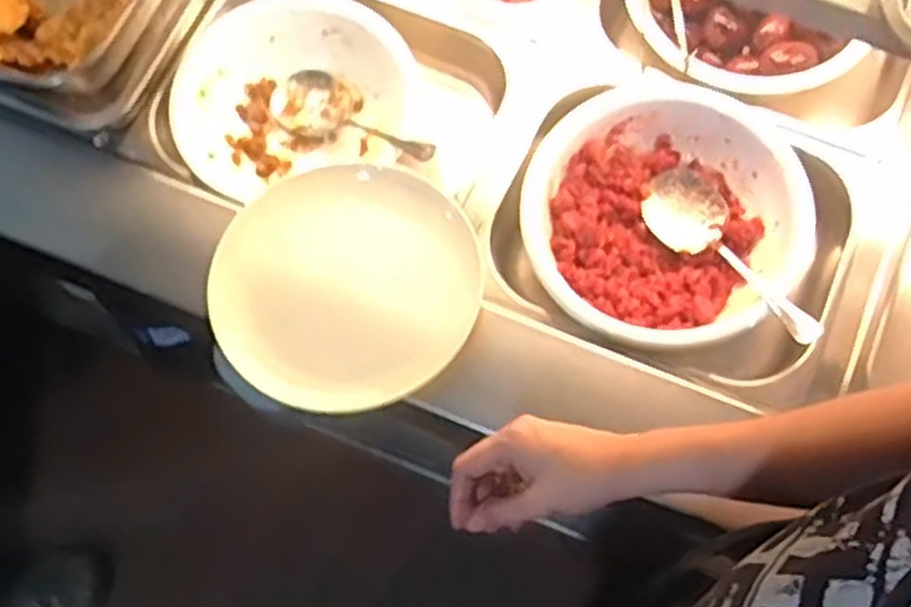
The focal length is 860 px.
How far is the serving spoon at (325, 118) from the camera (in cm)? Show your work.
Opposite edges: (284, 93), (435, 153)
Real size across the line of sight ≈ 15.4 cm
Apparent size = sqrt((435 - 284)^2 + (153 - 93)^2) = 162 px
Distance from the camera = focal length * real size / apparent size = 860 * 15.4 / 162 = 81.8 cm
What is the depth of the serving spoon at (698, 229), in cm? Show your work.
Opposite edges: (652, 181), (822, 333)
Real size across the line of sight ≈ 20.5 cm
Apparent size = sqrt((822 - 652)^2 + (333 - 181)^2) = 228 px
Distance from the camera = focal length * real size / apparent size = 860 * 20.5 / 228 = 77.3 cm
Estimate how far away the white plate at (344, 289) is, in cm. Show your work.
Opposite edges: (204, 289), (482, 289)
Real size across the line of sight ≈ 23.4 cm
Apparent size = 482 - 204 = 278 px
Distance from the camera = focal length * real size / apparent size = 860 * 23.4 / 278 = 72.4 cm
